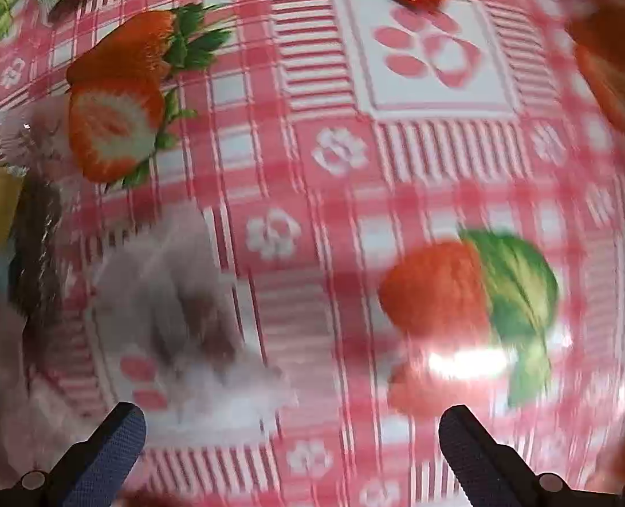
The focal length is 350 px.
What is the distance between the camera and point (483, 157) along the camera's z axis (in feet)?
0.382

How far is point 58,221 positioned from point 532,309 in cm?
18.7

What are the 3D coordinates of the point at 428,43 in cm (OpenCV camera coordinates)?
(4.4, -8.0, 11.1)

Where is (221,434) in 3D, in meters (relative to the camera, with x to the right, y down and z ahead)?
(-0.034, 0.067, 0.116)

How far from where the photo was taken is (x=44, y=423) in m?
0.109

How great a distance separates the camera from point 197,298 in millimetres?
113

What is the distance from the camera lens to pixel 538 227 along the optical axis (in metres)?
0.119

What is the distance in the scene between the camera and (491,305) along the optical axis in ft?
0.391

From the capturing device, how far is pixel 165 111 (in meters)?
0.110

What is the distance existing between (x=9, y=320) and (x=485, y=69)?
0.716 feet

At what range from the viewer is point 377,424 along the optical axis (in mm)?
119

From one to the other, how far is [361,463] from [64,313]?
0.130 meters

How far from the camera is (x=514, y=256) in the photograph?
4.69 inches

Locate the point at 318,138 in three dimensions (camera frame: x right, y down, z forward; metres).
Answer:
(0.002, -0.038, 0.113)

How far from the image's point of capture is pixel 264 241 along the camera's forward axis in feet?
0.373

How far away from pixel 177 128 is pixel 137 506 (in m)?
0.161

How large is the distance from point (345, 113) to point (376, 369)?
8.8 centimetres

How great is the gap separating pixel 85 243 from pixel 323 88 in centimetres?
10.0
